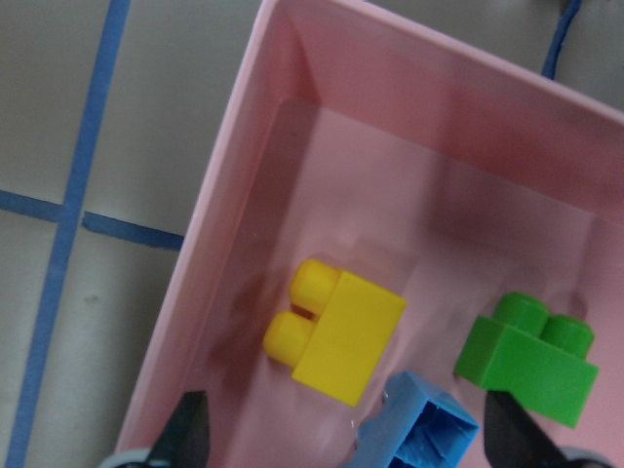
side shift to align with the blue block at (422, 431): Right 4.6 centimeters.
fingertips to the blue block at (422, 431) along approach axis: 8.0 centimeters.
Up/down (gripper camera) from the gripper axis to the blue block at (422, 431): Down.
